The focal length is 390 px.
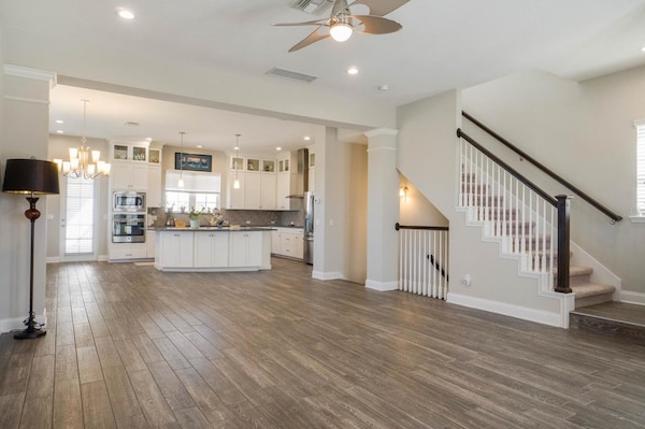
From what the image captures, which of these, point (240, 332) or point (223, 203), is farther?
point (223, 203)

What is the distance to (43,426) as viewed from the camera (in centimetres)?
219

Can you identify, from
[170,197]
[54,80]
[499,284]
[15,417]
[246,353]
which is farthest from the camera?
[170,197]

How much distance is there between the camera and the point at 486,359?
3.33 meters

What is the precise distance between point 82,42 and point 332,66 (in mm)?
2766

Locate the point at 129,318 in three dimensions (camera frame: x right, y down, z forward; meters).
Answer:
(-2.21, 1.19, 4.47)

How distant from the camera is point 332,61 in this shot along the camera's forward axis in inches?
182

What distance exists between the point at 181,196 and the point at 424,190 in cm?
761

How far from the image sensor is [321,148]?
7.51 m

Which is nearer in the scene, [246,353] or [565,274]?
[246,353]

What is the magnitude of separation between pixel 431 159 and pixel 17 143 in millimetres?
5191

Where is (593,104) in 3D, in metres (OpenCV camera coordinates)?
(3.76, -1.52, 5.40)

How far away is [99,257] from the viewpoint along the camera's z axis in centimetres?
985

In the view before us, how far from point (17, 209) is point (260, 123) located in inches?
188

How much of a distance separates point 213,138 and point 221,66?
5.03m

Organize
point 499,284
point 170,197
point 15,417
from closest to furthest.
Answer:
point 15,417 → point 499,284 → point 170,197

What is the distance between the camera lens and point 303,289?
646 cm

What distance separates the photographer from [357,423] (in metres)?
2.28

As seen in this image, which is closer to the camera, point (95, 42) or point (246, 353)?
point (246, 353)

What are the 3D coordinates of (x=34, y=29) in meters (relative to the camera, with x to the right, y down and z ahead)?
(-2.88, -1.85, 3.87)

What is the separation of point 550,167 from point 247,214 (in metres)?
8.64

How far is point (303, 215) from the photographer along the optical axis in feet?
37.3

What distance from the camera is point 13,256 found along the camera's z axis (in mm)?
3853
